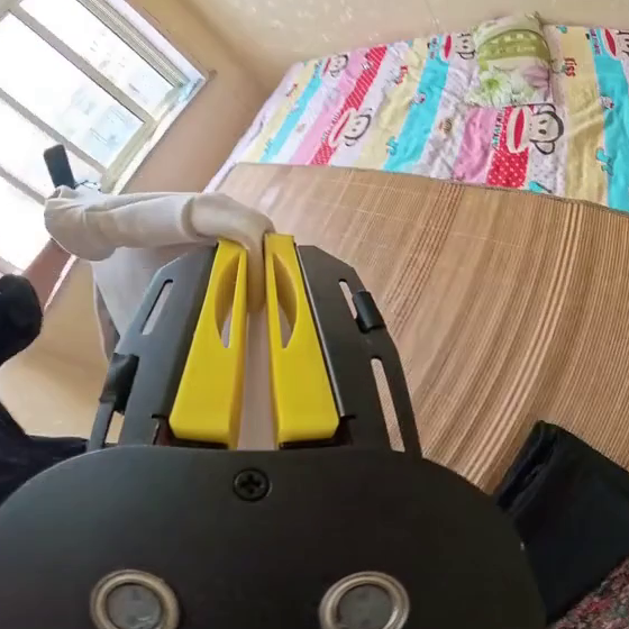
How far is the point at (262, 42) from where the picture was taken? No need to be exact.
58 in
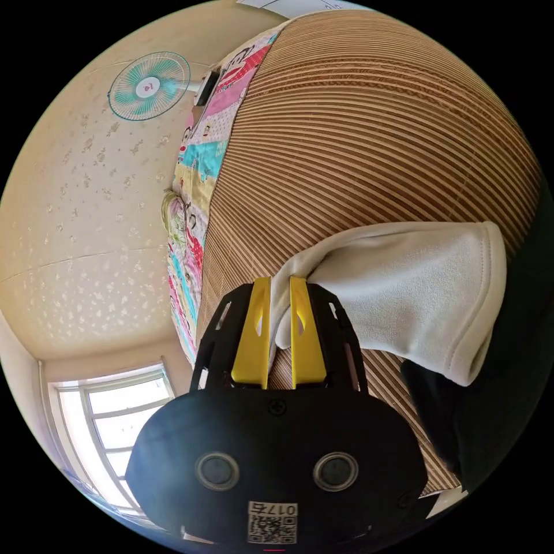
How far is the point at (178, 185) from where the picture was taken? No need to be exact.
29 in
